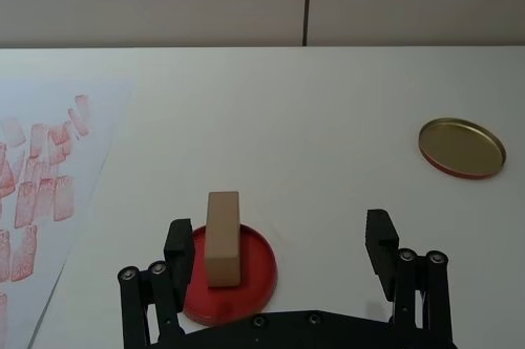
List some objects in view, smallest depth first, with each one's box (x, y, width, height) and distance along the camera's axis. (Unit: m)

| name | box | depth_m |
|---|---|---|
| wooden block | [205, 192, 35, 95] | 0.223 |
| red ink pad | [184, 225, 93, 101] | 0.230 |
| gold jar lid | [419, 117, 87, 62] | 0.322 |

